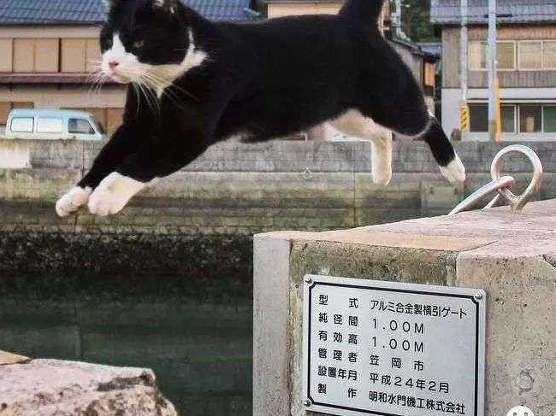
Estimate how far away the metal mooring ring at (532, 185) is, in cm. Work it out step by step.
Edge pixels: (516, 144), (516, 209)
True size ≈ 34.8 cm
Size in the image = 209 - 144 = 65 px
Focal length ≈ 880 px
Depth = focal length * true size / size in the image = 880 * 34.8 / 65 = 471.1 cm
